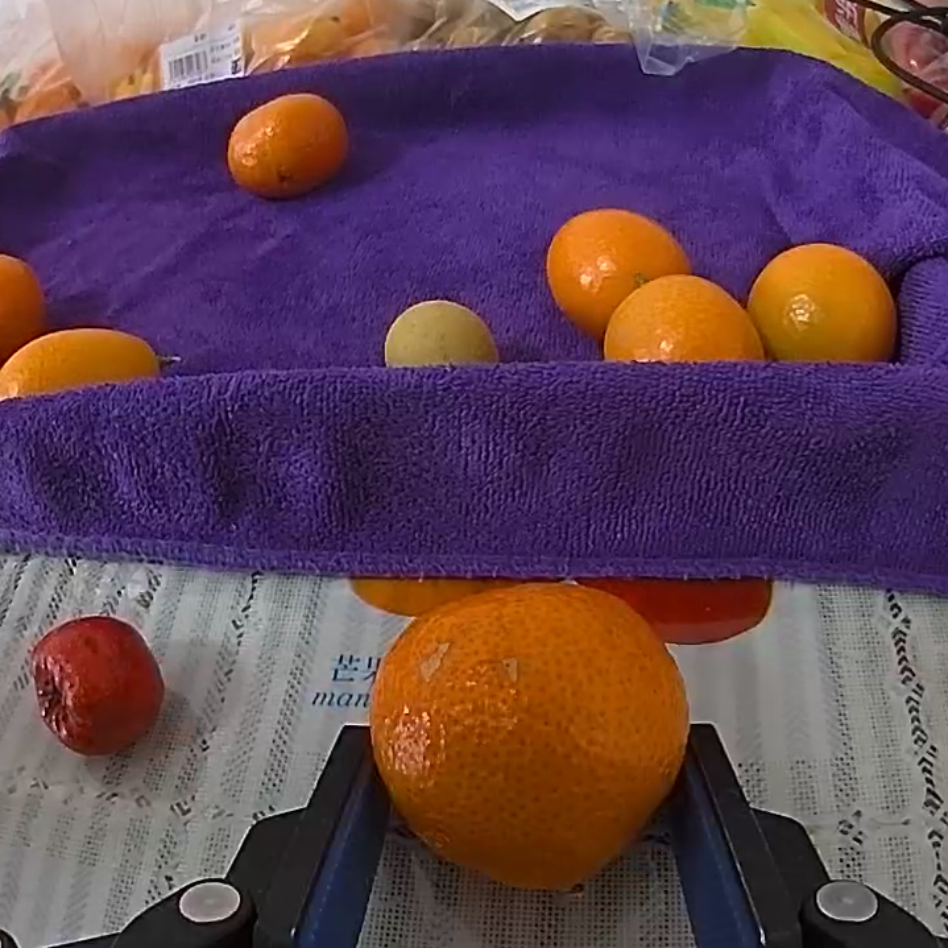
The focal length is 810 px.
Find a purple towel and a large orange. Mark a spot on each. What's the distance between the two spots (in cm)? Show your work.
Purple towel: pixel (947, 470), depth ≈ 12.6 cm
Large orange: pixel (677, 314), depth ≈ 14.8 cm
Difference in the image plane ≈ 5.4 cm
Depth difference = 14.8 − 12.6 = 2.2 cm
Straight-line distance = √(difference in the image plane² + depth difference²) = √(5.4² + 2.2²) = 5.8 cm
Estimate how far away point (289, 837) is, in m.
0.088
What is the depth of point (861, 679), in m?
0.132
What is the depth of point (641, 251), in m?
0.168
